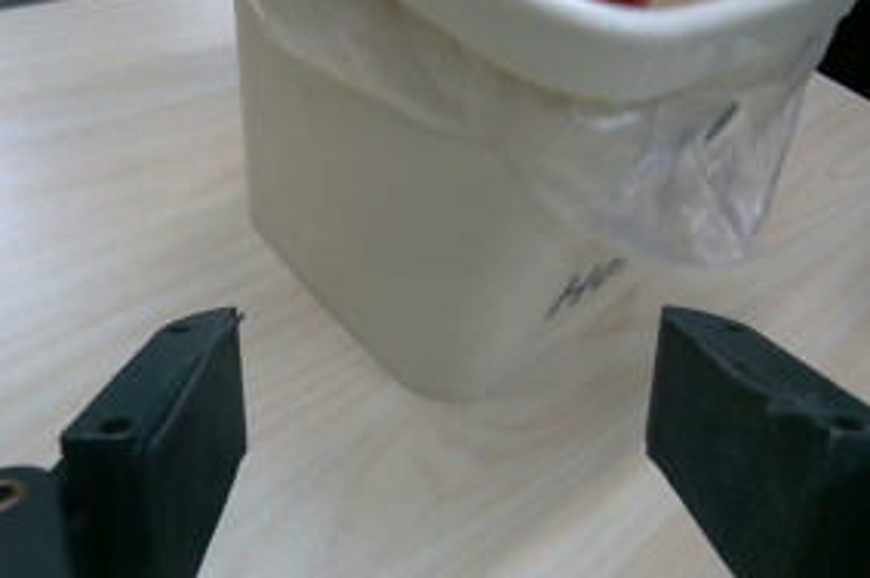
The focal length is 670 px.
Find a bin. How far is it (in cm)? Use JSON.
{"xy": [514, 133], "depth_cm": 15.0}
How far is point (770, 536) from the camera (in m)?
0.07
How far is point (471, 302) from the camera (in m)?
0.20
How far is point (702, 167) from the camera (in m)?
0.19
